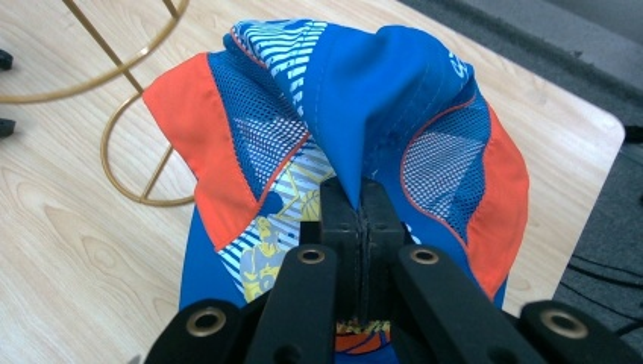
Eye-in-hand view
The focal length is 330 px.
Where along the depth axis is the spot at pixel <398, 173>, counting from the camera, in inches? 5.0
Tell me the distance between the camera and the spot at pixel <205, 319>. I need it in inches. 2.3
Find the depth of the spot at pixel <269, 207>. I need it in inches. 4.8
